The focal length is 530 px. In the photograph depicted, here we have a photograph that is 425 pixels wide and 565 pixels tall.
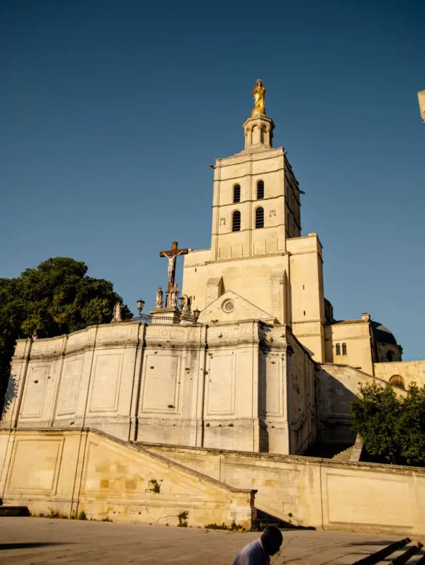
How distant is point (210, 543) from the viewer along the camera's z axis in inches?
462

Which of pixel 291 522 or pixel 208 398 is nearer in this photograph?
pixel 291 522

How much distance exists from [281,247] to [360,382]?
17856mm

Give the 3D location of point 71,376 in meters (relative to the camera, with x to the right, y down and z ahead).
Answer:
(-8.98, 6.02, 33.59)

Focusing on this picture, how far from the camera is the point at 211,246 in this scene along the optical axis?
54656mm

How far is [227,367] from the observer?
30.5 meters

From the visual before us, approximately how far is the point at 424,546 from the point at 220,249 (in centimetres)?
4024

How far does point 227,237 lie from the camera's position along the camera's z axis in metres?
54.7

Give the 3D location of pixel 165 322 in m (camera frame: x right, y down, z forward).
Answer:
(-3.14, 2.73, 35.59)

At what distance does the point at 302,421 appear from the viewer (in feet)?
106

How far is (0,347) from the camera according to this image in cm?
3903

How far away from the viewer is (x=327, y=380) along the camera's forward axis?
38.6 m

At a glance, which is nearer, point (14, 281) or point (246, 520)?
point (246, 520)

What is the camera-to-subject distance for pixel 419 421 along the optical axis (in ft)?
90.5

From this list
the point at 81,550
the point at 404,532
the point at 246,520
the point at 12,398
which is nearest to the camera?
the point at 81,550

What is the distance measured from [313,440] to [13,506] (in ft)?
73.6

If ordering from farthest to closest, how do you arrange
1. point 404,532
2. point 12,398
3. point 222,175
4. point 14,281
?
point 222,175
point 14,281
point 12,398
point 404,532

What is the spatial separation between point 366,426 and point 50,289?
31.4 metres

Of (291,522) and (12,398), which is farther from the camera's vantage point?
(12,398)

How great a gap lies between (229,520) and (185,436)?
1429 cm

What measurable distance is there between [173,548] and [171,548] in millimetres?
39

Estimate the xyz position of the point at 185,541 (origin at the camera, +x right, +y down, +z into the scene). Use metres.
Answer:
(-0.60, 5.78, 11.77)

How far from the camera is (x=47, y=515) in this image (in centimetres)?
1741
